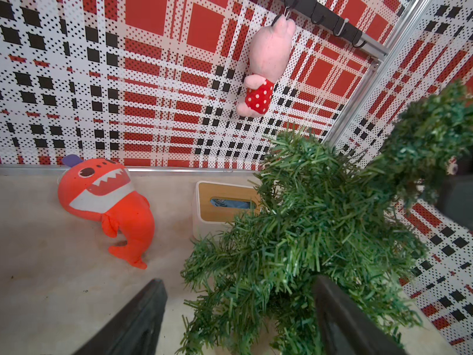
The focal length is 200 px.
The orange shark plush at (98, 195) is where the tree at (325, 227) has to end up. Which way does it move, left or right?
left
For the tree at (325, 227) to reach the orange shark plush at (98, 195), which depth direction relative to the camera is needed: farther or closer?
farther
